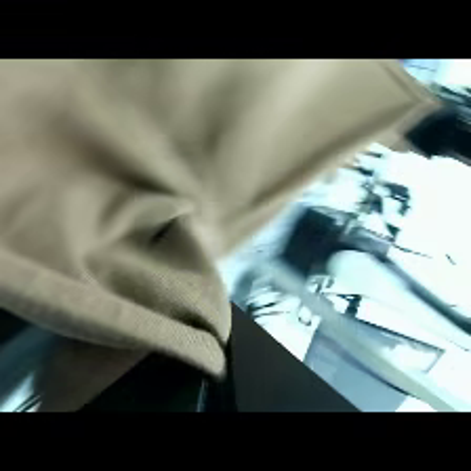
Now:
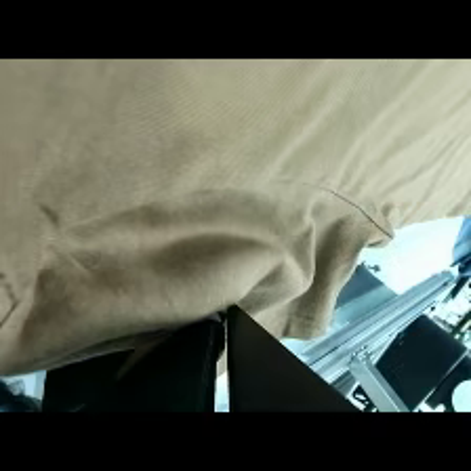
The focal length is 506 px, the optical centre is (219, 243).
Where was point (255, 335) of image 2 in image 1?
on the gripper
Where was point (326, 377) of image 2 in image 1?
[222, 277]
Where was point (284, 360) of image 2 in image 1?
on the gripper
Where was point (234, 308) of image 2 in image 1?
moved
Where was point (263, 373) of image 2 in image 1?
on the gripper
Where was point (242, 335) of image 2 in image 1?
on the gripper
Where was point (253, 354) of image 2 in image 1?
on the gripper
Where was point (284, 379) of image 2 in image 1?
on the gripper
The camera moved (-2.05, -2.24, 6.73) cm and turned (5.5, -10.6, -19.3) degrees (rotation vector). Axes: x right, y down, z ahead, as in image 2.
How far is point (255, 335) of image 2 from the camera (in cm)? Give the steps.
In image 1: it moves with the camera, so can't triangulate
Estimated depth ≈ 14.5 cm
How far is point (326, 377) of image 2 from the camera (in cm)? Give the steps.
In image 1: (222, 277)
Lens distortion: small
With the camera's turn undone = (222, 277) rotated by (-5.5, 10.6, 19.3) degrees = (295, 341)
Disparity in y = 341 - 377 = -36 px
Pixels from centre = 341 - 243 = 98 px
Depth = (focal length · move down - pixels from centre · move ahead) / disparity = (506 · (-2.24) - 98 · 6.73) / (-36) = (-1133.44 - 659.54) / (-36) = -1792.98 / (-36) = 49.8 cm
